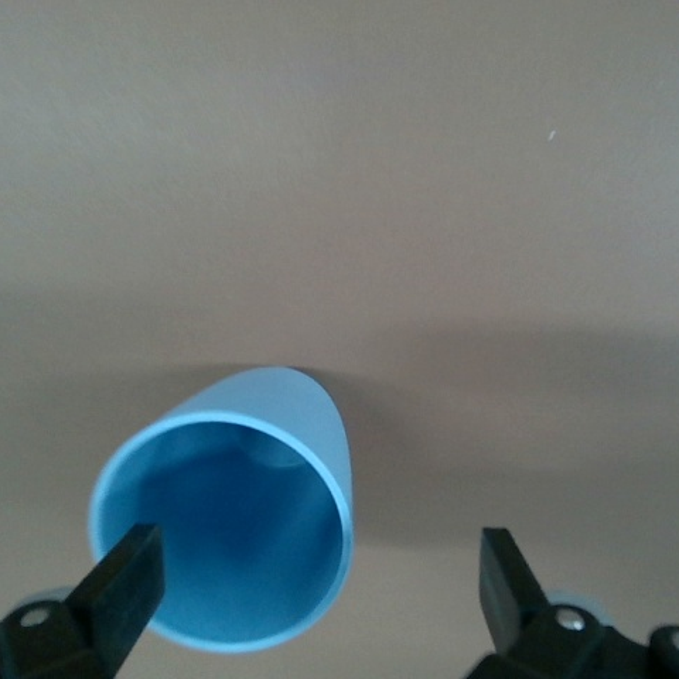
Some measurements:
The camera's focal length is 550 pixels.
Left or right: which way must the jaws travel to line up with the lighter blue cup? left
